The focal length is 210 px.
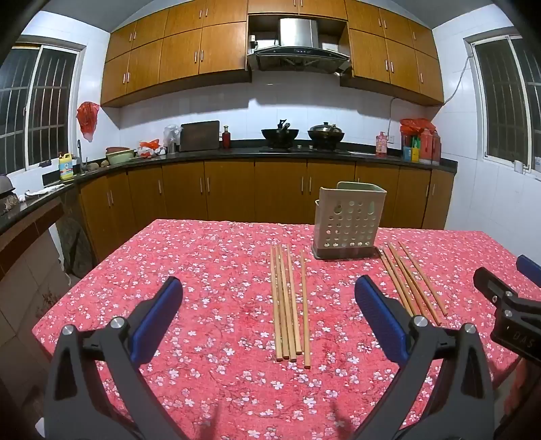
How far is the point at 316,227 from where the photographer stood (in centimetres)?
41.4

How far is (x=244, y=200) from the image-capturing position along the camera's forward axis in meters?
1.588

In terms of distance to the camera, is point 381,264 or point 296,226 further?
point 296,226

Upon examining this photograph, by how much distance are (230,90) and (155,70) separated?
80.8cm

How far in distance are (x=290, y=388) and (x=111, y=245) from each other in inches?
68.17

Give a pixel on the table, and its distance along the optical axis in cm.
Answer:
(202, 257), 41.2 cm

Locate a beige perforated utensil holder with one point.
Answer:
(348, 222)

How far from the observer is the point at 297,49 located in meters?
1.238

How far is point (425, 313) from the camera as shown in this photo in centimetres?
23.7

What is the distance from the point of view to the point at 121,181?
1.433 meters

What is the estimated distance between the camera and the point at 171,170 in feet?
4.936

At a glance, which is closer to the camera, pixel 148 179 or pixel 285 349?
pixel 285 349

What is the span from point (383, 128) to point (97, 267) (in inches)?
97.73

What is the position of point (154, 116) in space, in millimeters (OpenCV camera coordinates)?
(-1303, -1177, 1863)

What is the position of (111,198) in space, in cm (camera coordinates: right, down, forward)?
(-127.6, -17.7, 131.4)

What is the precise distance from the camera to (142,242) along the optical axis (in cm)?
45.1

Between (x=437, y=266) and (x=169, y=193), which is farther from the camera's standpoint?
(x=169, y=193)

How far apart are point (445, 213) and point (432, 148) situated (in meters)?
0.674

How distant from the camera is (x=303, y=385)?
6.58 inches
